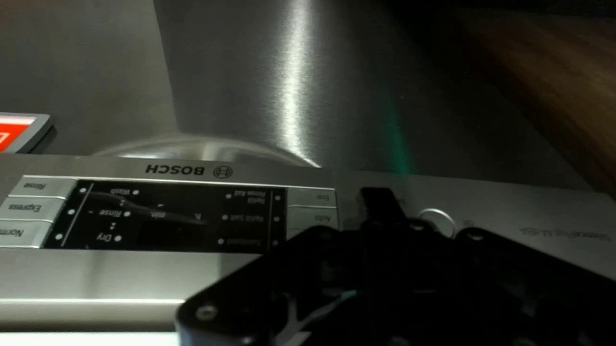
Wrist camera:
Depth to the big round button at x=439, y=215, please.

21.4 cm

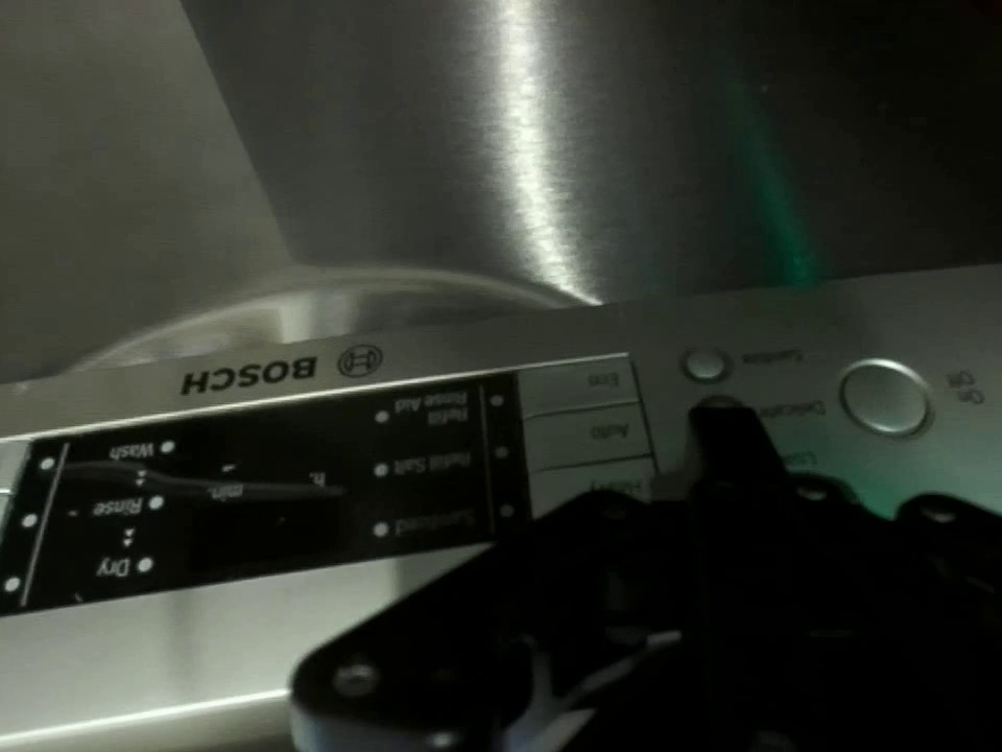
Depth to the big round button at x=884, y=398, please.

18.8 cm

